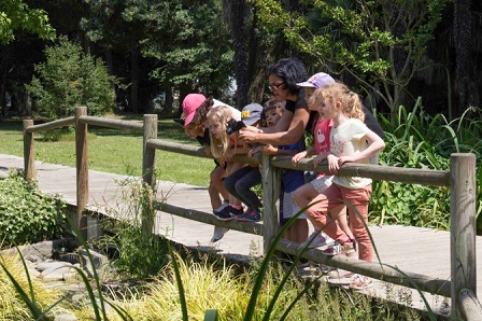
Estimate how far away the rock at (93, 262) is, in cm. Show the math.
Opposite edges: (80, 262), (109, 262)
Actual size ≈ 29.5 cm
Size in the image = 109 - 80 = 29 px
Focal length ≈ 910 px
Depth = focal length · actual size / size in the image = 910 · 29.5 / 29 = 925.7 cm
